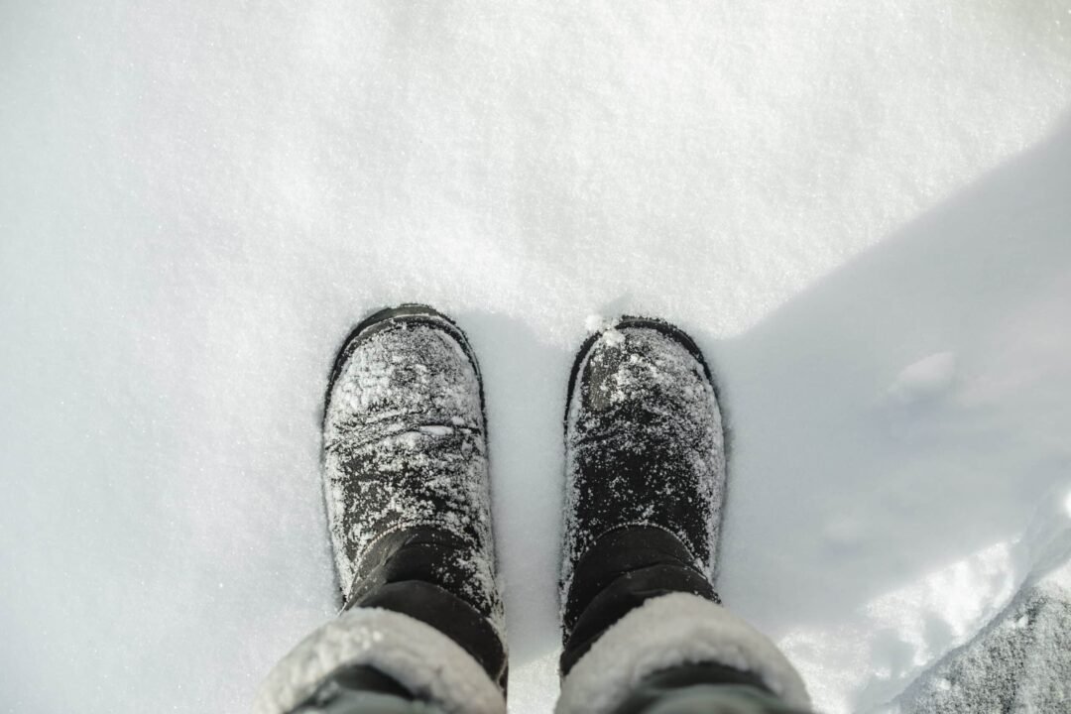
the black rubber boot at pixel (413,479) depth: 574 mm
the black rubber boot at pixel (413,479) grasp width: 104 mm
